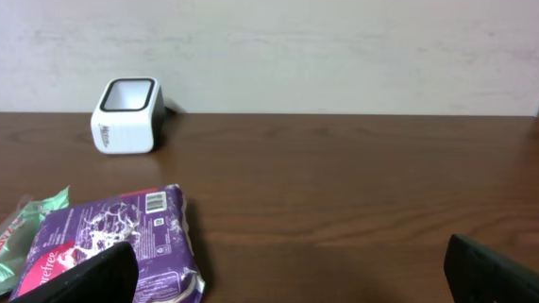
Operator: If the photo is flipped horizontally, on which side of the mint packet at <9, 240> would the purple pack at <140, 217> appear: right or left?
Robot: left
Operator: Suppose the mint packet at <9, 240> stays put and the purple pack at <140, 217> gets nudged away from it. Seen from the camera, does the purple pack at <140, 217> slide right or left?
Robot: right
